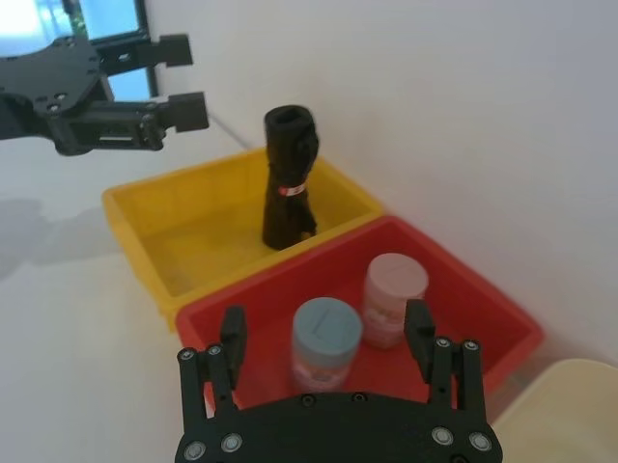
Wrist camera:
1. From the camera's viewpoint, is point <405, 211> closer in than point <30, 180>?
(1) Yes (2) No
(1) Yes
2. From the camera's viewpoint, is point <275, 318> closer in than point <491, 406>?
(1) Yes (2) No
(2) No
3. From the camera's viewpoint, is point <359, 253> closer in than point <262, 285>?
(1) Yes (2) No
(2) No
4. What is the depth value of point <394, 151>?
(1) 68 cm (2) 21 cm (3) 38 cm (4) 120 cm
(3) 38 cm
